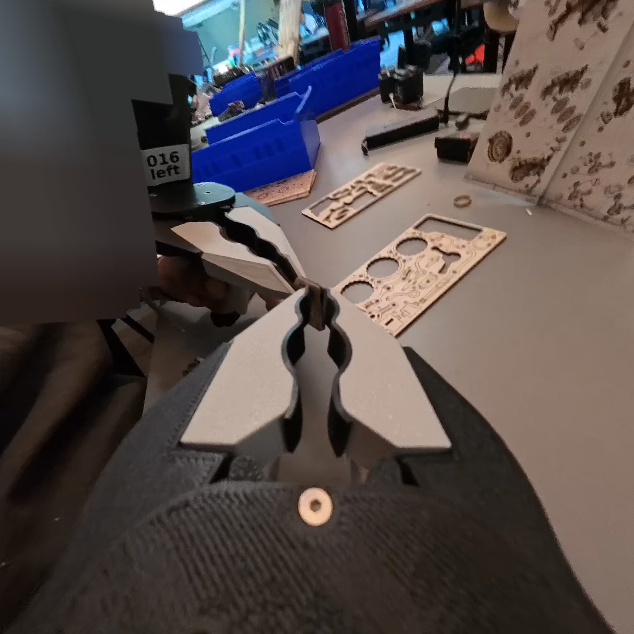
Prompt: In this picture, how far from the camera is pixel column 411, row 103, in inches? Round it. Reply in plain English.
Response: In camera coordinates, pixel column 411, row 103 has a depth of 25 in.

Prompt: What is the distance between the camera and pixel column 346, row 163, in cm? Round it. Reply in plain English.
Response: The distance between the lens and pixel column 346, row 163 is 52 cm.

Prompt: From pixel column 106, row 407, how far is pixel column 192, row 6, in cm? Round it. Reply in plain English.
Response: The distance from pixel column 106, row 407 to pixel column 192, row 6 is 633 cm.

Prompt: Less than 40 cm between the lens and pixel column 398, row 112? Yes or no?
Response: No.

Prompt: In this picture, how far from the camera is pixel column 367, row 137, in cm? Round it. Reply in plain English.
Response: In this image, the depth of pixel column 367, row 137 is roughly 51 cm.

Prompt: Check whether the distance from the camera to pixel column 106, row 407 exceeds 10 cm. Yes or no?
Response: Yes.

